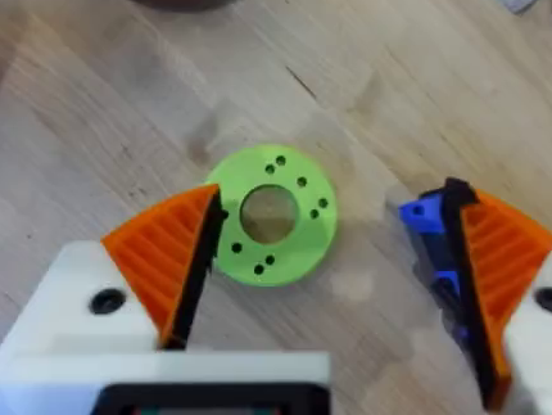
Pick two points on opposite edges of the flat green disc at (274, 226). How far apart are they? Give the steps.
Physical span ≈ 8.6 cm
Edge pixels: (268, 146), (279, 284)
Span in pixels = √((279 - 268)² + (284 - 146)²) = 138 px
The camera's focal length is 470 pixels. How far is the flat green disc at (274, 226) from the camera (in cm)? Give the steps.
Distance from the camera = focal length × physical span / span in pixels = 470 × 8.6 / 138 = 29.3 cm
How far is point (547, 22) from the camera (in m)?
0.373
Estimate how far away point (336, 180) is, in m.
0.322
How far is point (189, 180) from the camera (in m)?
0.301
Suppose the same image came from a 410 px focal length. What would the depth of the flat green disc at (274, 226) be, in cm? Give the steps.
Distance from the camera = focal length × physical span / span in pixels = 410 × 8.6 / 138 = 25.6 cm
